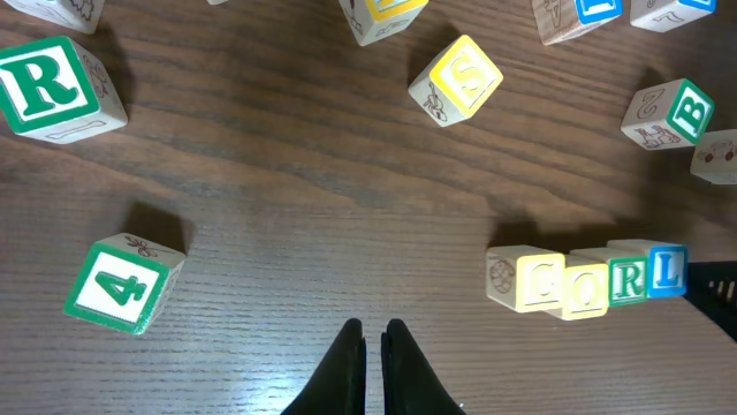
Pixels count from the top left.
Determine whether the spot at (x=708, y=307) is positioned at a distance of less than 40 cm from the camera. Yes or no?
Yes
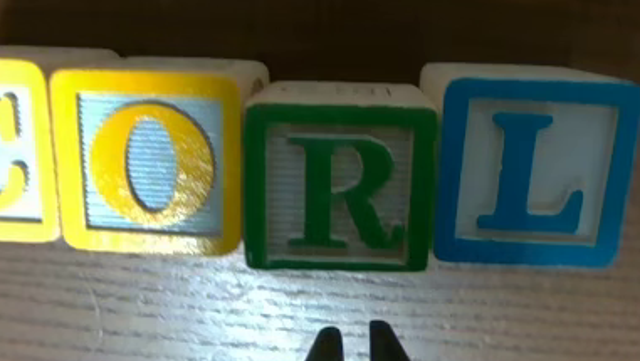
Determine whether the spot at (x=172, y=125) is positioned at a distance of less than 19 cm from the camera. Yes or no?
Yes
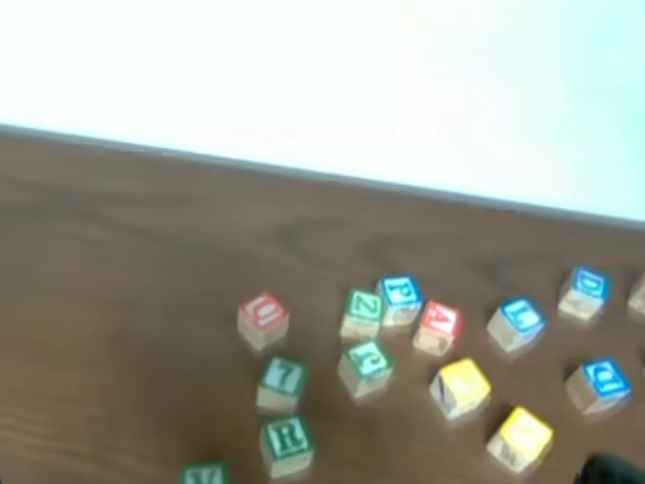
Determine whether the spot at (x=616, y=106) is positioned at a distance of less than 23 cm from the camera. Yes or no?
No
